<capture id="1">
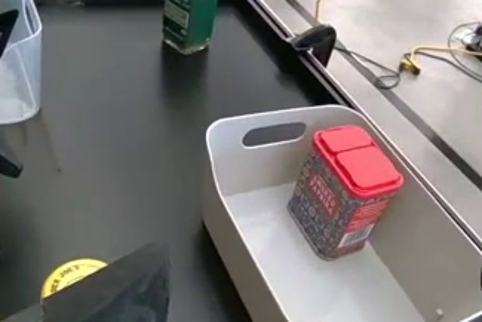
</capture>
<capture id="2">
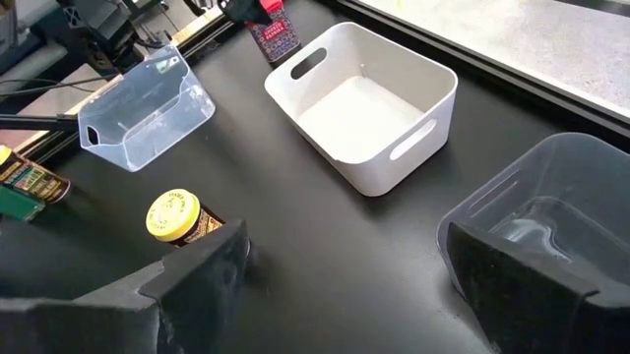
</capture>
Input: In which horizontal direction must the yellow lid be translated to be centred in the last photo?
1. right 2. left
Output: 1
